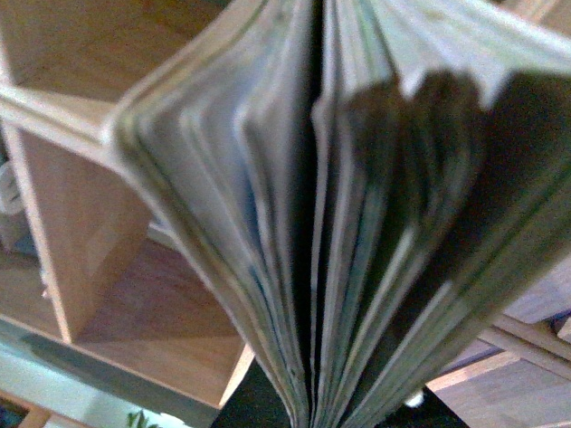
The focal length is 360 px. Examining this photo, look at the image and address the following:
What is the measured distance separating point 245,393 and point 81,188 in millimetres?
394

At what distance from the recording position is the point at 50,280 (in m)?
0.448

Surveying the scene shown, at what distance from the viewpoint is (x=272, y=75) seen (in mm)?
66

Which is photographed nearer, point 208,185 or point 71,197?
point 208,185

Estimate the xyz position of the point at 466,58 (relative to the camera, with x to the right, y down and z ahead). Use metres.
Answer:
(0.035, -0.030, 0.069)

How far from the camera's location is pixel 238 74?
65 mm

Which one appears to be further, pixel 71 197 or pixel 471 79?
pixel 71 197

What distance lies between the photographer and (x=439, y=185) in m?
0.062

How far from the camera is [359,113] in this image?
0.199ft

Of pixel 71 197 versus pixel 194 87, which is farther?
pixel 71 197

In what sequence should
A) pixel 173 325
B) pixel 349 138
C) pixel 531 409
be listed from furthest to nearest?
pixel 173 325 → pixel 531 409 → pixel 349 138

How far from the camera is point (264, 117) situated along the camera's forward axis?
62 millimetres

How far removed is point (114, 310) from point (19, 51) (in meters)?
0.602

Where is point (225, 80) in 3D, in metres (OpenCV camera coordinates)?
(-0.011, -0.024, 0.065)

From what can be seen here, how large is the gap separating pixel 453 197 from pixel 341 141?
22 millimetres

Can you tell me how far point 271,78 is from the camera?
0.065m

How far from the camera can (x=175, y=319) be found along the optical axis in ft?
2.549

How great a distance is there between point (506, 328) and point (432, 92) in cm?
34.0

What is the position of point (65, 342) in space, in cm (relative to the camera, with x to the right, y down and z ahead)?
(-39.8, 23.3, 64.1)

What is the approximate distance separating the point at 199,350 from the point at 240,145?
78.6 centimetres

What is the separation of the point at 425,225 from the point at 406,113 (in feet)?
0.065

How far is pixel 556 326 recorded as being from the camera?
32.1cm

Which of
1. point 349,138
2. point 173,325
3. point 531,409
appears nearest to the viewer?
point 349,138
